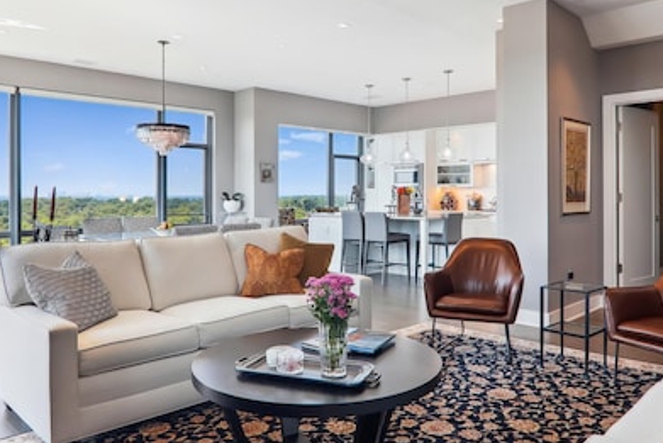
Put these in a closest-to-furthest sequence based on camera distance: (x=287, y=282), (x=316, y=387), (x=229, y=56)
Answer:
(x=316, y=387)
(x=287, y=282)
(x=229, y=56)

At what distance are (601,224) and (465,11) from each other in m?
2.61

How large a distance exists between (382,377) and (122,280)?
6.43 ft

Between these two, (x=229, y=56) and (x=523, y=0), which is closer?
(x=523, y=0)

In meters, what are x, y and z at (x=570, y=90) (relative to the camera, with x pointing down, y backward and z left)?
(-1.25, -5.25, -2.29)

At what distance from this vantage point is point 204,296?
3.84m

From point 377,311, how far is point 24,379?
3429 mm

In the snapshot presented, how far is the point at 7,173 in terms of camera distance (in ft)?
23.9

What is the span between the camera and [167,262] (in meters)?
3.73

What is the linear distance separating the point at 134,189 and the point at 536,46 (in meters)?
6.10

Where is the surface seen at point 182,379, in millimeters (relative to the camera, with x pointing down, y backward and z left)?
(842, -3064, 799)

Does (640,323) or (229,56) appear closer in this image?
(640,323)

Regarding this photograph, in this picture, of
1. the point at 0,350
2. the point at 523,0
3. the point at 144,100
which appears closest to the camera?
the point at 0,350

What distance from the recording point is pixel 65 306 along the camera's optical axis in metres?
2.96

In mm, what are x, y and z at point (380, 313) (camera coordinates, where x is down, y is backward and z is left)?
(898, -5566, -489)

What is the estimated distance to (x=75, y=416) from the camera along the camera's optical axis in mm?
2682

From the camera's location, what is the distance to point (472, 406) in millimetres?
3133

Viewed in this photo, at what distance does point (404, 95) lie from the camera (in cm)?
985

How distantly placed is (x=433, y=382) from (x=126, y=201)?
7142mm

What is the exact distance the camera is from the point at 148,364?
2.93 m

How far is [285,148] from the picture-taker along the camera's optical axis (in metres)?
9.98

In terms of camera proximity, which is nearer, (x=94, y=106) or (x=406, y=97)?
(x=94, y=106)

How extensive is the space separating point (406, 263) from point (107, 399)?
5.95 metres
